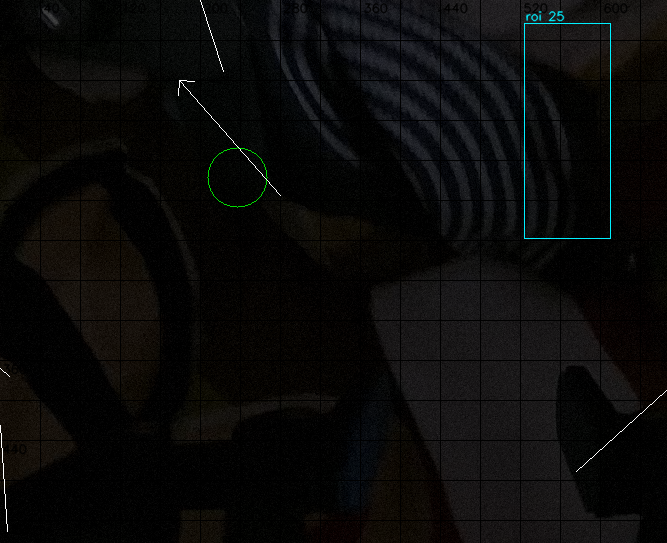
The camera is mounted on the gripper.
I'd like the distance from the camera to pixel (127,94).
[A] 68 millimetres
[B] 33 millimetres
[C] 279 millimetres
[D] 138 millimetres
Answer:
C
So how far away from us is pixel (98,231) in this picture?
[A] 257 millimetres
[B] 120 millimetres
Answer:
A
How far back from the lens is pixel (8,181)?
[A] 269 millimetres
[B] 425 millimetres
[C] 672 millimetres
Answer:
A
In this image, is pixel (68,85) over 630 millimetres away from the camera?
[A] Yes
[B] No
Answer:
B
